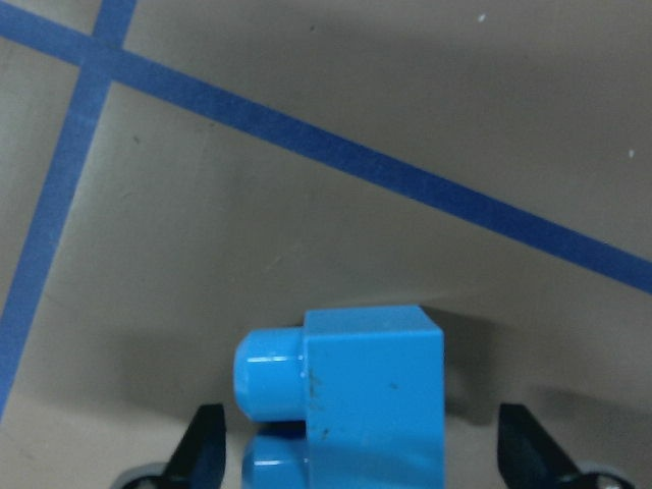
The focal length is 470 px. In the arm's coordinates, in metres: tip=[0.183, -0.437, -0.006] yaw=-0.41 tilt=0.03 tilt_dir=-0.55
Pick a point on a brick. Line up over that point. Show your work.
Brick: pixel (357, 397)
Going straight down, the gripper lands at: (365, 415)
Offset right in the picture ≈ -0.006 m
Offset up in the picture ≈ 0.024 m
Picture right, in the arm's axes = (cos(yaw), sin(yaw)) = (cos(-0.41), sin(-0.41)) = (0.917, -0.399)
Picture up, in the arm's axes = (-sin(yaw), cos(yaw)) = (0.399, 0.917)
Move = offset right × picture right + offset up × picture up = -0.006 × (0.917, -0.399) + 0.024 × (0.399, 0.917) = (0.004, 0.024) m
New position = tip + move = (0.183, -0.437) + (0.004, 0.024) = (0.187, -0.413) m
Length of the move = √(0.004² + 0.024²) = 0.024 m
Lined up already (within 0.02 m)? 0.024 ≥ 0.02, so no
